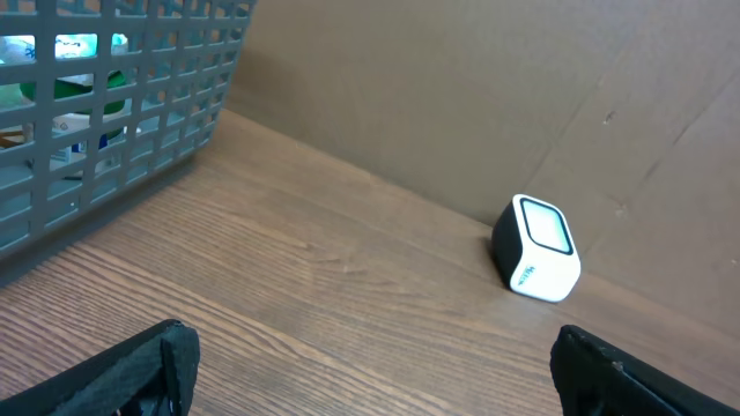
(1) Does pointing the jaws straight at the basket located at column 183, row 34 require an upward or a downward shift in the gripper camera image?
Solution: up
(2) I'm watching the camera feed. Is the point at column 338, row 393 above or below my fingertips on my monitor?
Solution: below
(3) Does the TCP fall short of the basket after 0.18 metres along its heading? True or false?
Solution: true
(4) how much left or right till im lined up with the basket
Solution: 0.134 metres to the left
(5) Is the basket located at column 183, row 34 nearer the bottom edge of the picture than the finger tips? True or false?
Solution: false
